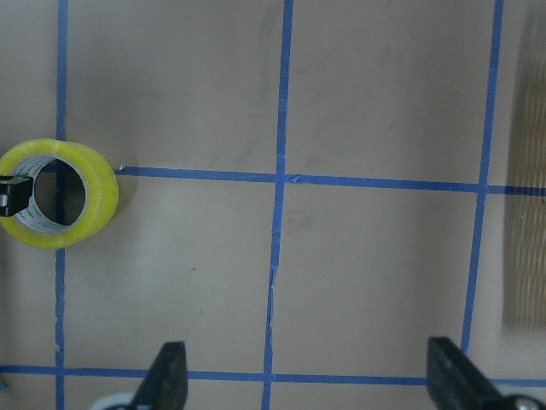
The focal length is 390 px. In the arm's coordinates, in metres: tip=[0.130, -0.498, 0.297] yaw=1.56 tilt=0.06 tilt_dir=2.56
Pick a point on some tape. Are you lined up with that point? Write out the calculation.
Tape: pixel (31, 226)
Going straight down, the gripper lands at: (277, 244)
Offset right in the image ~ -0.254 m
Offset up in the image ~ 0.030 m
Image right, in the arm's axes = (cos(yaw), sin(yaw)) = (cos(1.56), sin(1.56)) = (0.011, 1.000)
Image up, in the arm's axes = (-sin(yaw), cos(yaw)) = (-1.000, 0.011)
Move = offset right * image right + offset up * image up = -0.254 * (0.011, 1.000) + 0.030 * (-1.000, 0.011) = (-0.033, -0.254) m
Target = tip + move = (0.130, -0.498) + (-0.033, -0.254) = (0.097, -0.752) m
Distance to move = sqrt((-0.033)**2 + (-0.254)**2) = 0.256 m
Lined up (within 0.02 m)? 0.256 >= 0.02, so no
